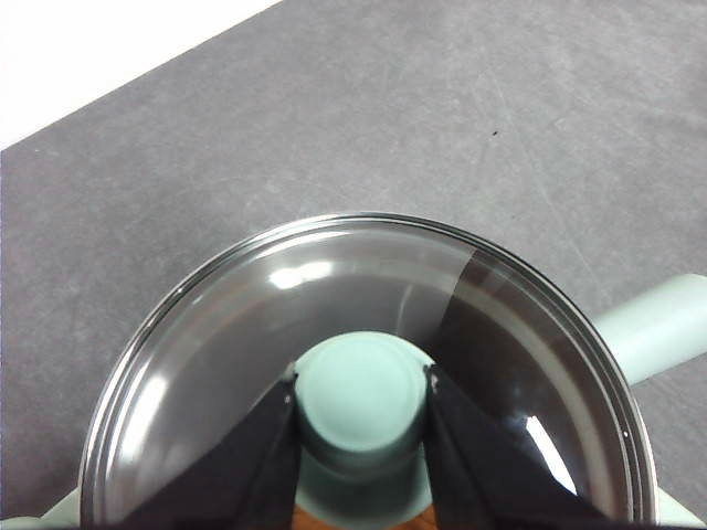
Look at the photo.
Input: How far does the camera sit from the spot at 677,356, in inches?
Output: 7.8 in
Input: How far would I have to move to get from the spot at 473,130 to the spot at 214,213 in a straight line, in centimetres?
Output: 22.2 cm
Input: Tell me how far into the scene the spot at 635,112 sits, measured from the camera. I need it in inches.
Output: 17.0 in
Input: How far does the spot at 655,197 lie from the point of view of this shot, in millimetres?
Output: 381 mm
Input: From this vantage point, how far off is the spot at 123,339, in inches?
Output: 12.6 in
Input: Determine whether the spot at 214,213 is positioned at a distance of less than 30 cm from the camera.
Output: no
